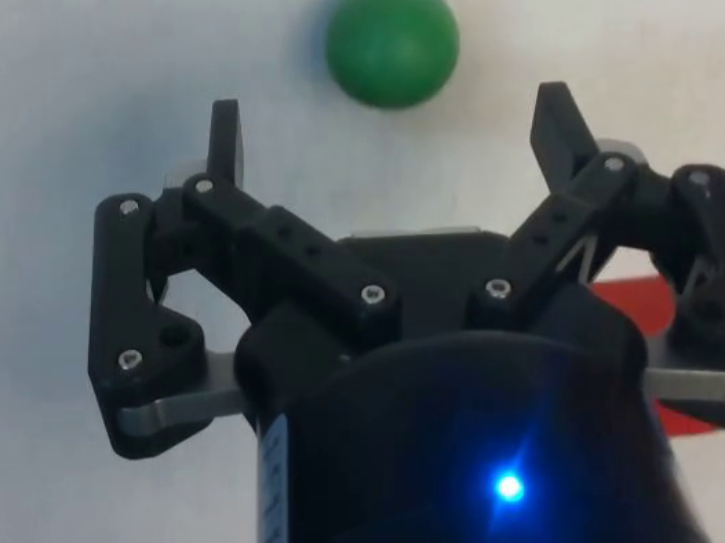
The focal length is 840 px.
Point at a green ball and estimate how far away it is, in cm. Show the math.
Pixel: (392, 33)
Endpoints: (327, 42), (458, 42)
Apparent span = 458 − 327 = 131 px
Actual span ≈ 4.2 cm
Distance from the camera = focal length × actual span ÷ apparent span = 840 × 4.2 ÷ 131 = 26.9 cm
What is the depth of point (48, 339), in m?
0.393
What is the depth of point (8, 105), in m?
0.319
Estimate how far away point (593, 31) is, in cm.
30.0
